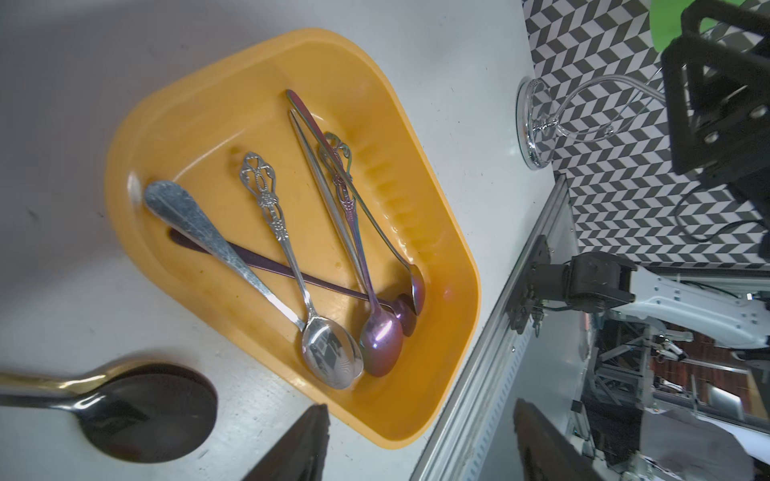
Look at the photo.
Query: Which one's nearer, the storage box or the dark spoon seen at x=149, y=413?
Result: storage box
Query: how wide is the storage box, more than 80 millimeters?
Result: Yes
Query: Looking at this picture, how long is the storage box in mm?
Result: 256
Query: Need depth of the plain silver spoon seen at x=234, y=258 from the camera. [mm]
Result: 170
